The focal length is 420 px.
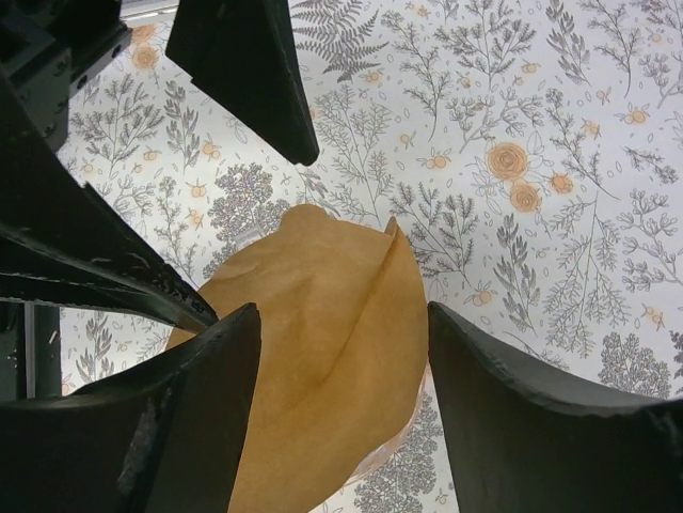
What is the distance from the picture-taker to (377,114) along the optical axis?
429mm

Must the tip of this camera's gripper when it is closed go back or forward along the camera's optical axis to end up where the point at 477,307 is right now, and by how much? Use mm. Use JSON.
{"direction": "forward", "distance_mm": 233}

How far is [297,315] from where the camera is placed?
0.153 meters

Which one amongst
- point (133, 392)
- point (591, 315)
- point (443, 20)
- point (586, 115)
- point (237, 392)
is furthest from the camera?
point (443, 20)

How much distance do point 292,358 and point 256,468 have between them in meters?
0.040

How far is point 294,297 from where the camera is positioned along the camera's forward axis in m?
0.154

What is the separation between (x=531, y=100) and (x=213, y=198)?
0.337 metres

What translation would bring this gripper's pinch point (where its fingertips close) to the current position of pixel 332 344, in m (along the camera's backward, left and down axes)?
(-0.003, 0.003, 0.011)

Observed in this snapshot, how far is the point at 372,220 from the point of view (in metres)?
0.406

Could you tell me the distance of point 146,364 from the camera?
0.298 feet

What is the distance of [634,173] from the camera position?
0.399 m

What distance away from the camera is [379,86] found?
435mm

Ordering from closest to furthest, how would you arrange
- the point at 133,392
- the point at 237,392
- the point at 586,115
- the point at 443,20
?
1. the point at 133,392
2. the point at 237,392
3. the point at 586,115
4. the point at 443,20

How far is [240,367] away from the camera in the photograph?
11.8 centimetres

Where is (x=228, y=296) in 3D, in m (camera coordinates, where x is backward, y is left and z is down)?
(-0.157, 0.044, 0.013)

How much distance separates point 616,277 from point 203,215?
39.7 centimetres

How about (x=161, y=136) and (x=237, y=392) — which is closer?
(x=237, y=392)

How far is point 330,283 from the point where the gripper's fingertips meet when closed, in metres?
0.012

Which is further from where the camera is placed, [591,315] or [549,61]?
[549,61]

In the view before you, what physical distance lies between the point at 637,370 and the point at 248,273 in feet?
1.209

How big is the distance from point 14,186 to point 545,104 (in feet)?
1.498

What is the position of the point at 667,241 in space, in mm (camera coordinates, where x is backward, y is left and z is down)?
(-384, -299, -19)

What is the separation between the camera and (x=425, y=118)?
0.425m

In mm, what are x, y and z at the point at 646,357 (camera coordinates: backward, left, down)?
(-364, -265, 85)

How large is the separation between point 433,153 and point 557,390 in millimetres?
372

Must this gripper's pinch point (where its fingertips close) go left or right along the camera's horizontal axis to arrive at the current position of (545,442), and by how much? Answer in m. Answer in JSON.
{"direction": "right", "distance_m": 0.031}
